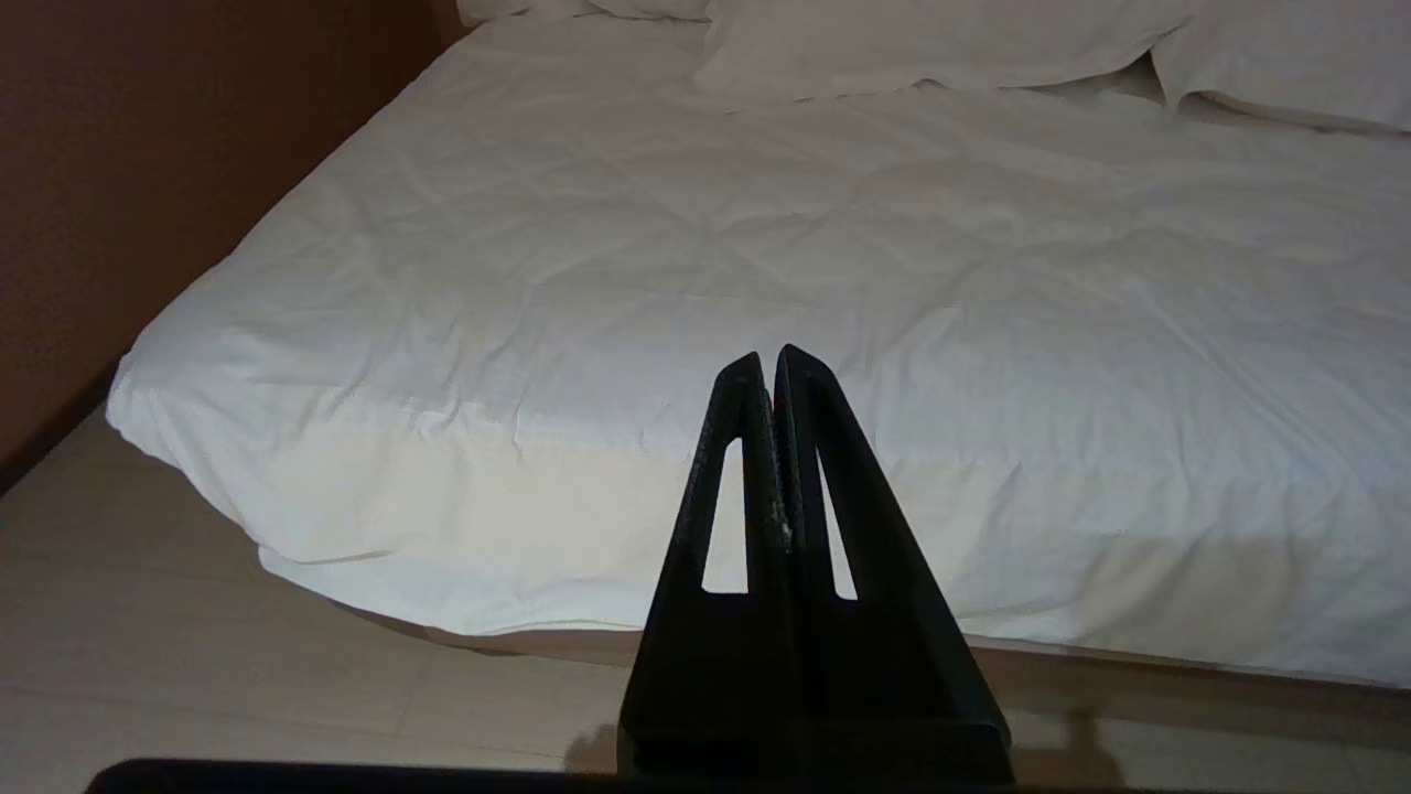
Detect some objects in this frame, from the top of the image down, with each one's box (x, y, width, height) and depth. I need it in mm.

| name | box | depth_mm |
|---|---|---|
| white pillow | [1152, 0, 259, 130] | 837 |
| white bed sheet | [108, 17, 1303, 668] | 567 |

